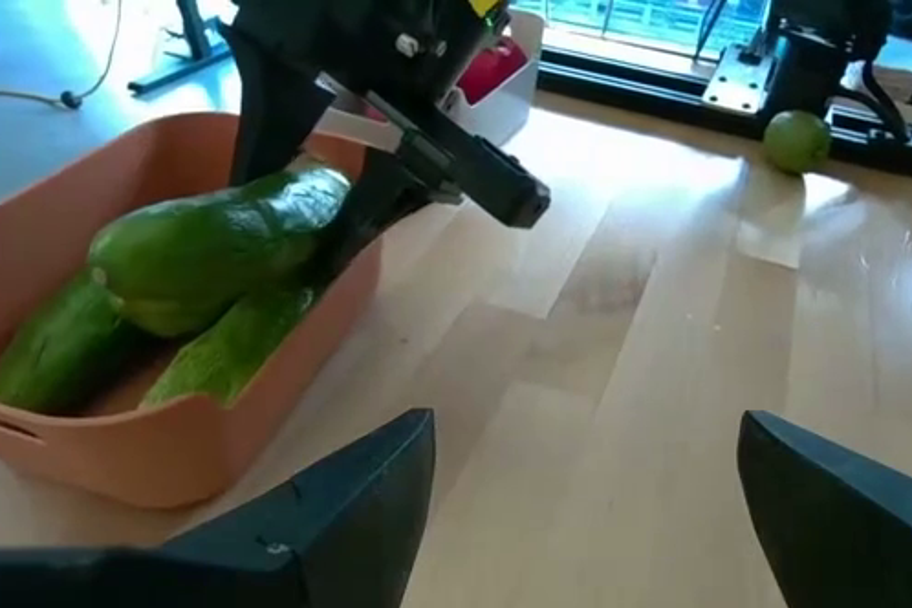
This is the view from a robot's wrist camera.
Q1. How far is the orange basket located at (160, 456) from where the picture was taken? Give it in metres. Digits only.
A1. 0.214

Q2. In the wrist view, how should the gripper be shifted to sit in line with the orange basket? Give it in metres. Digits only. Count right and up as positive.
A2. (-0.146, -0.059)

